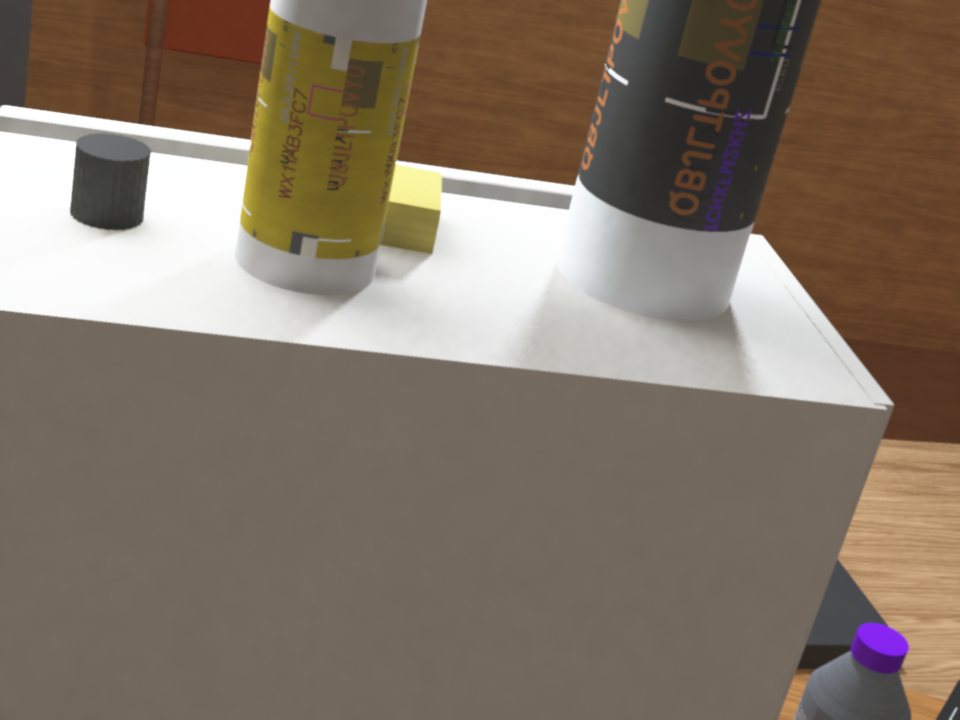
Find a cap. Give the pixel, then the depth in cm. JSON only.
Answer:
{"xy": [109, 181], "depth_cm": 58.1}

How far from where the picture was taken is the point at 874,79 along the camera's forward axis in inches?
138.59

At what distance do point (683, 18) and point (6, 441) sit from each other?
0.957 ft

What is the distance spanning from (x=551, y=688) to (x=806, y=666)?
19.91 inches

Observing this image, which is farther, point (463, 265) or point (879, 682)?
point (879, 682)

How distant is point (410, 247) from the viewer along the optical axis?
63.2cm

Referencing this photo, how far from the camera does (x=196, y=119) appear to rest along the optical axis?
3.336 metres

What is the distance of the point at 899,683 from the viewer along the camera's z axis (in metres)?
0.880

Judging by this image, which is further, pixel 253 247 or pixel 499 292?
pixel 499 292

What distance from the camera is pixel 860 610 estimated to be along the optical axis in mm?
1129

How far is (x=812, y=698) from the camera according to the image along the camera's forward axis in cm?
88.7

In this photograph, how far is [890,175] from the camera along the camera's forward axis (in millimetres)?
3642

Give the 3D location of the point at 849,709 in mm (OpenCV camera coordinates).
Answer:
(211, 200, 872)

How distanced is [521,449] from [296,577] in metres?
0.100

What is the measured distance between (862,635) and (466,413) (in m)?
0.411

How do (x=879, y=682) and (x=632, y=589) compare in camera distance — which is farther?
(x=879, y=682)

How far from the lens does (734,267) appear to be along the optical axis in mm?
630

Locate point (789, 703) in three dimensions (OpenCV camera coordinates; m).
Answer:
(0.213, 0.236, 1.047)
